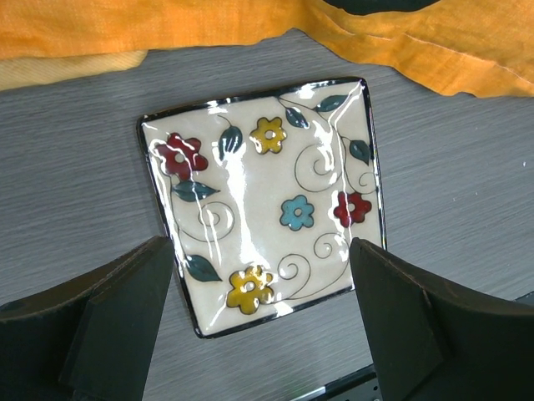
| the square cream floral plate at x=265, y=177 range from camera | 30.2 cm |
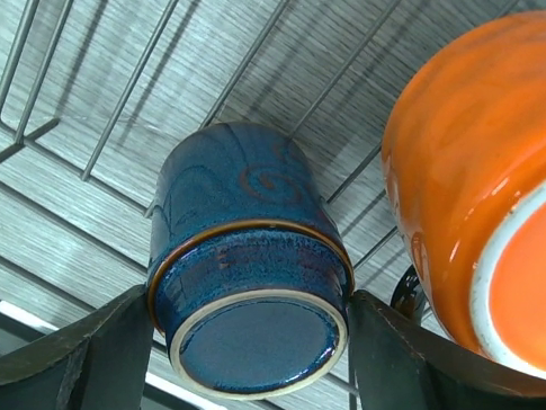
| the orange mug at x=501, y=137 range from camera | 9.2 cm |
